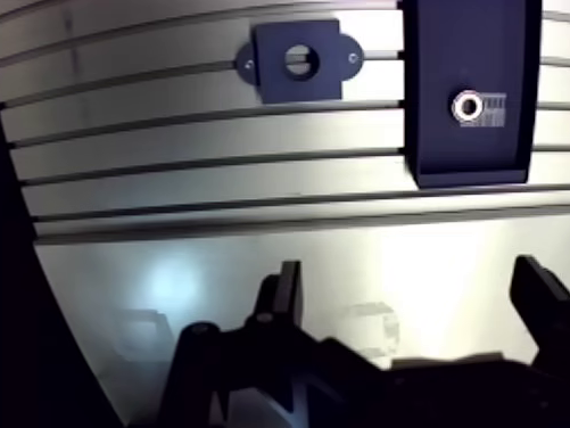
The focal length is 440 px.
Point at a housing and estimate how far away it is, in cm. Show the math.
Location: (312, 83)
Endpoints: (234, 64), (363, 58)
Apparent span = √((363 − 234)² + (64 − 58)²) = 129 px
Real span ≈ 12.1 cm
Depth = focal length × real span / apparent span = 440 × 12.1 / 129 = 41.3 cm
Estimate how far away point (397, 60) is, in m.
0.399
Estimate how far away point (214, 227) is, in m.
0.475
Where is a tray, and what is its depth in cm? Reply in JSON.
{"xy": [468, 154], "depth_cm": 44.2}
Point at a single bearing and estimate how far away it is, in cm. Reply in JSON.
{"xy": [468, 107], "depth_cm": 41.6}
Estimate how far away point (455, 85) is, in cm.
40.7
